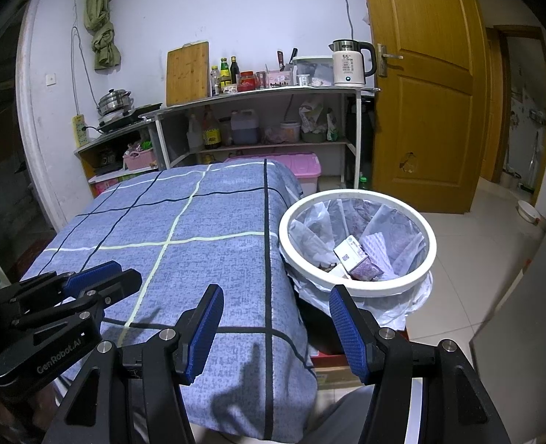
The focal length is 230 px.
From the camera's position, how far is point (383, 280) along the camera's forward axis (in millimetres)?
316

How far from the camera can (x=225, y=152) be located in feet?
4.633

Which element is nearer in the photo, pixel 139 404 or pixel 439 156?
pixel 139 404

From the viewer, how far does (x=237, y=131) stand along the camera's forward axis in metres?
1.288

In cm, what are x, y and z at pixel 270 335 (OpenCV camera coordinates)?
(-0.2, 10.7, 19.5)

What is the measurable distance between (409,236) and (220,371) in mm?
352

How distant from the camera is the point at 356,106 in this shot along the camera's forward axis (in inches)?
34.62

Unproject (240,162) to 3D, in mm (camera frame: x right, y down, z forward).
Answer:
(-90, -167, 612)

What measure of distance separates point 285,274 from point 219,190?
0.265 meters

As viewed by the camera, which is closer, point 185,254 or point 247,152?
point 185,254

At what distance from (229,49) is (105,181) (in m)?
1.218

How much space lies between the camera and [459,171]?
104.9 cm

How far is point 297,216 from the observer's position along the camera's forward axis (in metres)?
0.383

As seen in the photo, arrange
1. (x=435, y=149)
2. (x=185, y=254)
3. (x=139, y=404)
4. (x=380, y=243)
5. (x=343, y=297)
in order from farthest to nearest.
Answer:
(x=435, y=149), (x=380, y=243), (x=185, y=254), (x=139, y=404), (x=343, y=297)

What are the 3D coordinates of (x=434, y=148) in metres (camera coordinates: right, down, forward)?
(0.935, -0.443, 1.019)

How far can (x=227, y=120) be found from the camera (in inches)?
51.33

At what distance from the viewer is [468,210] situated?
47.08 inches

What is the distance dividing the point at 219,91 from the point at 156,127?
490 mm

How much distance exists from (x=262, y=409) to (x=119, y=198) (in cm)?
62.6

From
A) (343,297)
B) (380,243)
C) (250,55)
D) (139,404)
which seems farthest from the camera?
(250,55)

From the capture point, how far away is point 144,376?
0.160 ft

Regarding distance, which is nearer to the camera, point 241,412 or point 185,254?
point 241,412

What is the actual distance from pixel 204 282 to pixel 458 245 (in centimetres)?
132.8
